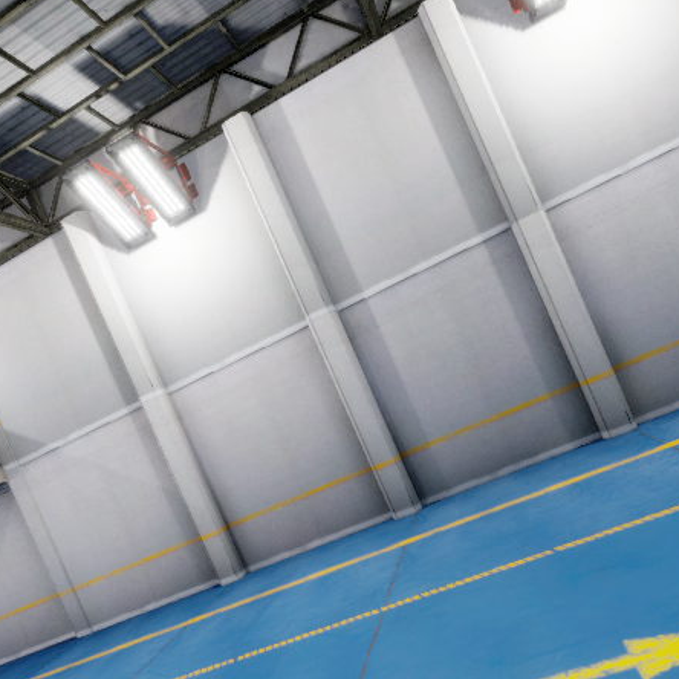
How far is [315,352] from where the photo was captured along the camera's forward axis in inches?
372

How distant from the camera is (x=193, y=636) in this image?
720 cm

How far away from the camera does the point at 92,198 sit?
9747 millimetres

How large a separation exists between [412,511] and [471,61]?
7812 millimetres

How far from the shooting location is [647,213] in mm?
8009

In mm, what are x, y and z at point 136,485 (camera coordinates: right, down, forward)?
(-4207, 3126, 10378)

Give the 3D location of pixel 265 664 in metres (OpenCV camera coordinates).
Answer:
(-0.82, 3.64, 5.14)

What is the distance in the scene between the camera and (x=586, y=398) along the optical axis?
26.3ft

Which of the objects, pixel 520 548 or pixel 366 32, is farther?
pixel 366 32

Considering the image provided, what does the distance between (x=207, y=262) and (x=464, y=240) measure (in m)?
4.95

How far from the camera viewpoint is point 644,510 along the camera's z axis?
472 cm

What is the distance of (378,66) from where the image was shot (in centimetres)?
932

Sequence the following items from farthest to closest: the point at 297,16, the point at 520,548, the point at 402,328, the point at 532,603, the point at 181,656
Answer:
1. the point at 297,16
2. the point at 402,328
3. the point at 181,656
4. the point at 520,548
5. the point at 532,603

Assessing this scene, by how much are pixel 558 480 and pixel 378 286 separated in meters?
4.59

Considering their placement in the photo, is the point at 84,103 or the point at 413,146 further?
the point at 84,103

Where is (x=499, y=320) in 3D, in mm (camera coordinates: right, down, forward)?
(2864, -300, 8570)

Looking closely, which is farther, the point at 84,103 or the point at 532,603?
the point at 84,103

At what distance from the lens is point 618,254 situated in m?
8.10

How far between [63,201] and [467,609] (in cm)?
1095

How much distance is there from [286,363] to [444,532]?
4.44 m

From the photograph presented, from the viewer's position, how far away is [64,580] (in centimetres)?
1075

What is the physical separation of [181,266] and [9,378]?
186 inches

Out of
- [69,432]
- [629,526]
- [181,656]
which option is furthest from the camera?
[69,432]
